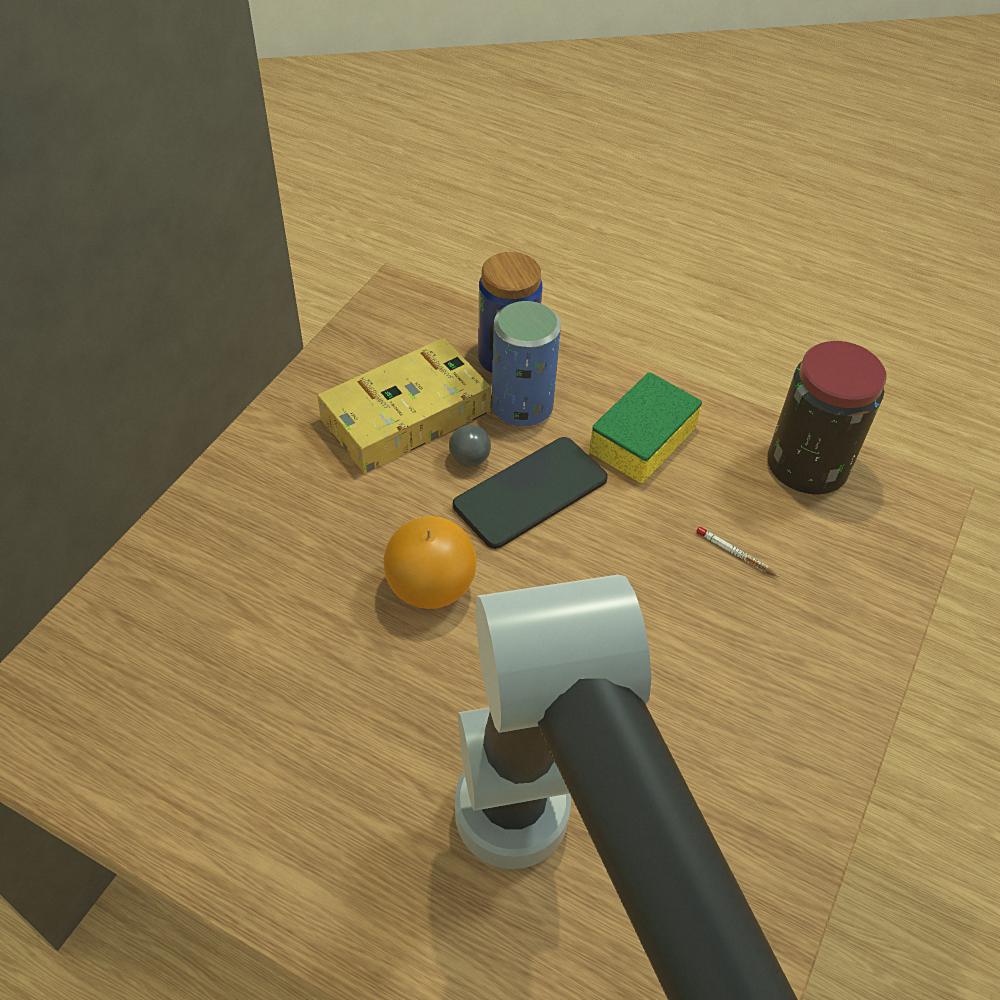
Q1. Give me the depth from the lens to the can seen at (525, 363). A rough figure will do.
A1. 1.05 m.

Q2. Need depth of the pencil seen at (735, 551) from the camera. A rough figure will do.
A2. 1.02 m.

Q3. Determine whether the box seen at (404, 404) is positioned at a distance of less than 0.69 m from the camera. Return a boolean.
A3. False

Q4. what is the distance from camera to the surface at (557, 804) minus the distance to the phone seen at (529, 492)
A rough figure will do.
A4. -0.23 m.

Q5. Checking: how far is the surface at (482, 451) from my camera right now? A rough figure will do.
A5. 1.06 m.

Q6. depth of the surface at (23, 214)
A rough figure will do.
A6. 0.97 m.

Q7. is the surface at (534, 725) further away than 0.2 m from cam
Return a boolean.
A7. True

